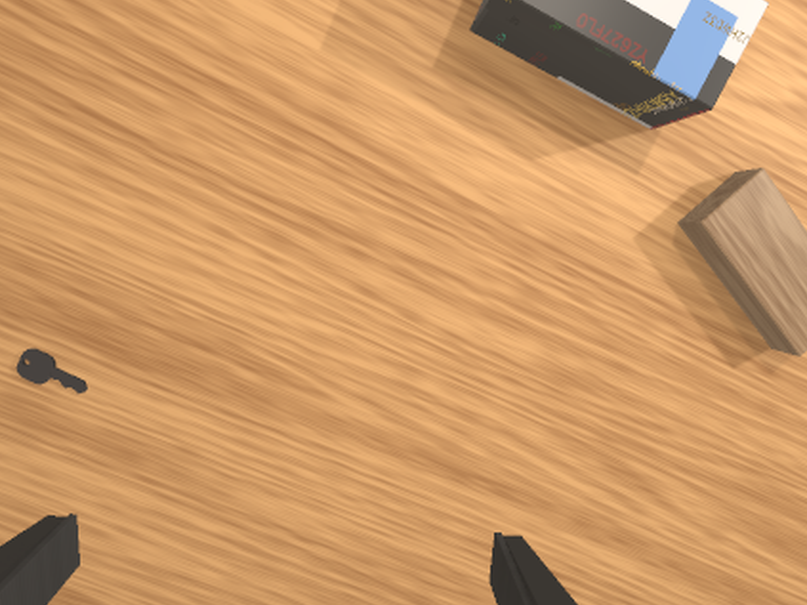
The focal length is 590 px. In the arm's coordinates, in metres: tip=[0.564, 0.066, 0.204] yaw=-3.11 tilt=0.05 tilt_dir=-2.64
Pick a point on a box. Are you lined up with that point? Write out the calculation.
Box: pixel (615, 10)
Going straight down, the gripper lands at: (318, 352)
Offset right in the picture ≈ 0.133 m
Offset up in the picture ≈ 0.182 m
Picture right, in the arm's axes = (cos(yaw), sin(yaw)) = (cos(-3.11), sin(-3.11)) = (-1.000, -0.032)
Picture up, in the arm's axes = (-sin(yaw), cos(yaw)) = (0.032, -1.000)
Move = offset right × picture right + offset up × picture up = 0.133 × (-1.000, -0.032) + 0.182 × (0.032, -1.000) = (-0.127, -0.186) m
Target = tip + move = (0.564, 0.066) + (-0.127, -0.186) = (0.437, -0.120) m
Length of the move = √((-0.127)² + (-0.186)²) = 0.225 m
Lined up (within 0.02 m)? 0.225 ≥ 0.02, so no
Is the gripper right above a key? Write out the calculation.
Key: pixel (46, 371)
Going straight down, the gripper lands at: (318, 352)
Offset right in the picture ≈ -0.160 m
Offset up in the picture ≈ -0.018 m
Picture right, in the arm's axes = (cos(yaw), sin(yaw)) = (cos(-3.11), sin(-3.11)) = (-1.000, -0.032)
Picture up, in the arm's axes = (-sin(yaw), cos(yaw)) = (0.032, -1.000)
Move = offset right × picture right + offset up × picture up = -0.160 × (-1.000, -0.032) + (-0.018) × (0.032, -1.000) = (0.159, 0.023) m
Target = tip + move = (0.564, 0.066) + (0.159, 0.023) = (0.723, 0.089) m
Length of the move = √(0.159² + 0.023²) = 0.161 m
Lined up (within 0.02 m)? 0.161 ≥ 0.02, so no
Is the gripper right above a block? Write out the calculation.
Block: pixel (767, 262)
Going straight down, the gripper lands at: (318, 352)
Offset right in the picture ≈ 0.256 m
Offset up in the picture ≈ 0.071 m
Picture right, in the arm's axes = (cos(yaw), sin(yaw)) = (cos(-3.11), sin(-3.11)) = (-1.000, -0.032)
Picture up, in the arm's axes = (-sin(yaw), cos(yaw)) = (0.032, -1.000)
Move = offset right × picture right + offset up × picture up = 0.256 × (-1.000, -0.032) + 0.071 × (0.032, -1.000) = (-0.254, -0.079) m
Target = tip + move = (0.564, 0.066) + (-0.254, -0.079) = (0.310, -0.013) m
Length of the move = √((-0.254)² + (-0.079)²) = 0.266 m
Lined up (within 0.02 m)? 0.266 ≥ 0.02, so no
